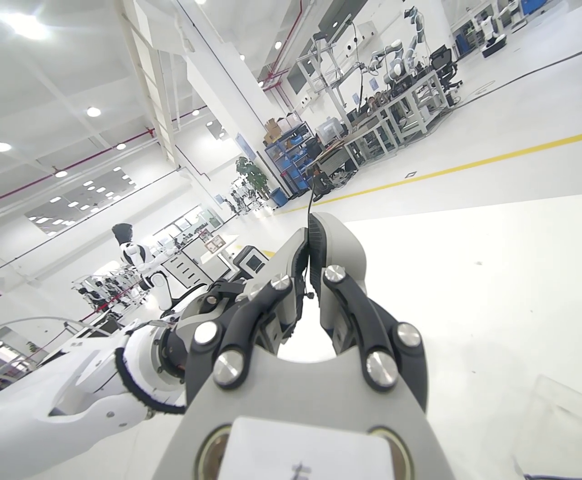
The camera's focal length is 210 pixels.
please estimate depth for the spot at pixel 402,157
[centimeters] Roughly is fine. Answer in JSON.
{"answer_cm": 329}
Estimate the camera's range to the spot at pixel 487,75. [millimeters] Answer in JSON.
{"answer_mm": 3865}
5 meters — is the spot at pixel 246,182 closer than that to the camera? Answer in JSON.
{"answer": false}
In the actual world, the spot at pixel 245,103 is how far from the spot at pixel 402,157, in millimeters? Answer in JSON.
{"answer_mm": 3677}
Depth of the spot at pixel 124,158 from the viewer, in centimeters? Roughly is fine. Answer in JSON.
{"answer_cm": 596}
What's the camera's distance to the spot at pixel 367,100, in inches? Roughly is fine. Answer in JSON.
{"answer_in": 159}
